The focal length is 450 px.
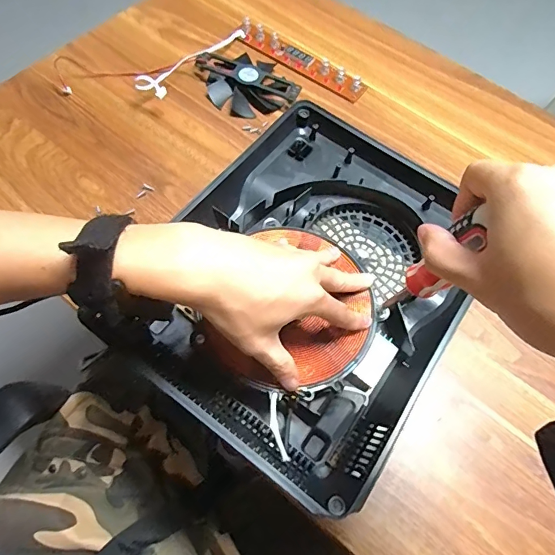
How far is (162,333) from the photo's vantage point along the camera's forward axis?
1.354ft

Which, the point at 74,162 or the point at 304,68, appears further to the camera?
the point at 304,68

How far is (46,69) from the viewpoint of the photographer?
554 millimetres

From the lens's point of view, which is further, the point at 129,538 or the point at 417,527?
the point at 129,538

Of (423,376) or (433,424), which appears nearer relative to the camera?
(423,376)

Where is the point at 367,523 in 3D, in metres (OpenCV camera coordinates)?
(0.075, 0.204, 0.379)

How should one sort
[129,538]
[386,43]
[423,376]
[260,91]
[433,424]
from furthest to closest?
[386,43] → [260,91] → [129,538] → [433,424] → [423,376]

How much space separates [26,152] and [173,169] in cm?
17.0

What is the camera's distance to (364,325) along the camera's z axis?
386 mm

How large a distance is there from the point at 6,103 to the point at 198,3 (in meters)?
0.31

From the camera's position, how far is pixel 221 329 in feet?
1.00

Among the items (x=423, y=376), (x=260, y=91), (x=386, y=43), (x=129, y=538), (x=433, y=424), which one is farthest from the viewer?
(x=386, y=43)

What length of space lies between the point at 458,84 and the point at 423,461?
0.49m

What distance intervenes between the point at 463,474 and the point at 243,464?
0.27 metres

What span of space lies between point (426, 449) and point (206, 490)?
10.84 inches

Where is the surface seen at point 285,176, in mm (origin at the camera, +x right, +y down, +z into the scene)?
(8, -111, 487)

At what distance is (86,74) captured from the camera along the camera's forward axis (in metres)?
0.56

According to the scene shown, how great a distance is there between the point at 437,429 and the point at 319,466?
118 mm

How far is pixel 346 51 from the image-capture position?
2.056 ft

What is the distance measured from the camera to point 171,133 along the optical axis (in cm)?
53.3

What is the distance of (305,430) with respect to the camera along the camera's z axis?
0.39m

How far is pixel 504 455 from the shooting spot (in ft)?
1.34

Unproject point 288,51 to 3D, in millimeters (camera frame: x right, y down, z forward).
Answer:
(15, -308, 599)
